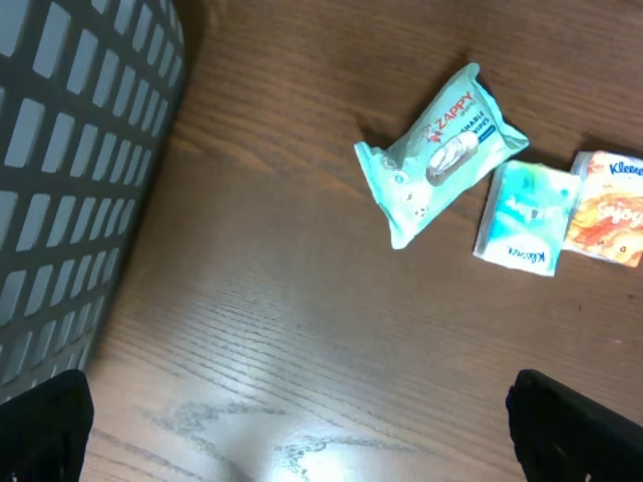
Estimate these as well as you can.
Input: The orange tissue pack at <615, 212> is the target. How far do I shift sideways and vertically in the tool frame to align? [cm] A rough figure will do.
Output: The in-plane displacement from the gripper axis to the orange tissue pack at <615, 212> amounts to 22 centimeters to the right and 4 centimeters down.
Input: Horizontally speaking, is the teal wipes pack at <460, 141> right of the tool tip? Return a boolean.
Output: True
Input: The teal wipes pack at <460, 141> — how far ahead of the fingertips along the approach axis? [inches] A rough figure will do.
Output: About 9 inches along the axis.
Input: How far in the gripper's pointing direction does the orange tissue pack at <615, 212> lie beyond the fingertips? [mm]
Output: The orange tissue pack at <615, 212> is 206 millimeters ahead.
